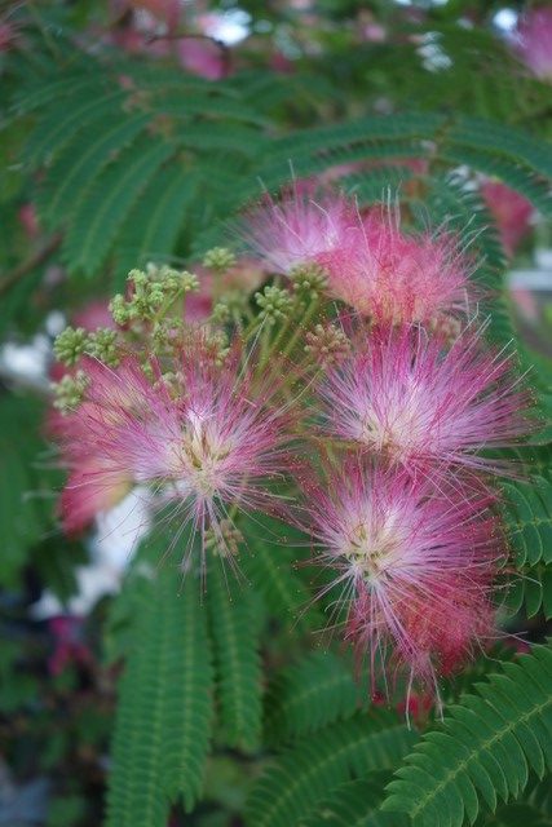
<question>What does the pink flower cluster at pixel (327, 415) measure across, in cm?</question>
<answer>~9.2 centimetres</answer>
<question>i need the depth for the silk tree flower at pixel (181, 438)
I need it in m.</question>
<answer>~0.323 metres</answer>
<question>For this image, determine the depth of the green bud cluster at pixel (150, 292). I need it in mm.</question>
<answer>~346 millimetres</answer>
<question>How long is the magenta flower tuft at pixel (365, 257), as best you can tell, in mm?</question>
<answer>~57 millimetres</answer>
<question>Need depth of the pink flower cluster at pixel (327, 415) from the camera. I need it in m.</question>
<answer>~0.324 metres</answer>
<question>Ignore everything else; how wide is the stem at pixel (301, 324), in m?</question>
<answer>~0.002 metres</answer>
